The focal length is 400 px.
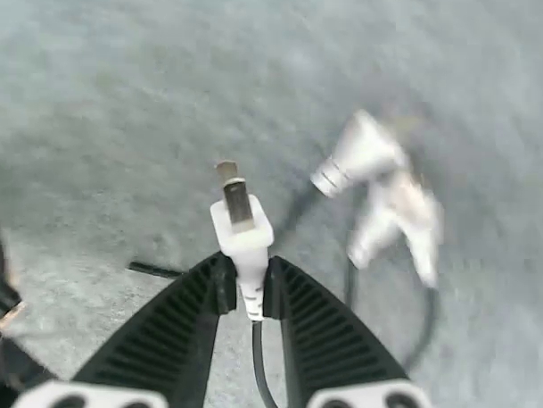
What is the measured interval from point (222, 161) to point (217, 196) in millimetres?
19

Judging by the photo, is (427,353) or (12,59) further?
(427,353)

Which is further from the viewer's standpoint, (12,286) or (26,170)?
(12,286)

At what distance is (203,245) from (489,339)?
0.166 meters

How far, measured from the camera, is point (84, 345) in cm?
25.5

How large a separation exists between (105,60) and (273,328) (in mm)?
164

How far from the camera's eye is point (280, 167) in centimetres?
18.8

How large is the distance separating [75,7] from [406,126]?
14.7 centimetres

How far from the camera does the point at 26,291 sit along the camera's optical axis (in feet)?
0.780

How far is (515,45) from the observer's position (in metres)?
0.157

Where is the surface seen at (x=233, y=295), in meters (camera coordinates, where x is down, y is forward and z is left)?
(0.026, 0.116, 0.011)

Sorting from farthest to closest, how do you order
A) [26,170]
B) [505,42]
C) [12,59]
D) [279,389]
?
[279,389] > [26,170] > [12,59] > [505,42]

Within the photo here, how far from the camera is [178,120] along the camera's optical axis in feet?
0.601

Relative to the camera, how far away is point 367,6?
156 mm

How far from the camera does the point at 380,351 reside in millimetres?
89

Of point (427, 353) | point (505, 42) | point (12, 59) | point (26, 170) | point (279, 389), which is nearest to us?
point (505, 42)

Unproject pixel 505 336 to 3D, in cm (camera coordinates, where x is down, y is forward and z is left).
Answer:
(7.2, 22.0, -12.8)

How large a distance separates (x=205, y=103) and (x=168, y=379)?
0.126 meters

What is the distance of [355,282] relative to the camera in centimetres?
21.4

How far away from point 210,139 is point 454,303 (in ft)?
0.501

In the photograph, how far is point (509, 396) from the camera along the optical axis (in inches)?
9.40

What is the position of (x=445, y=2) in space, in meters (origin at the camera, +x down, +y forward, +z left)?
(-0.077, 0.152, -0.066)

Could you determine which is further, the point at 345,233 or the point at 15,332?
the point at 15,332
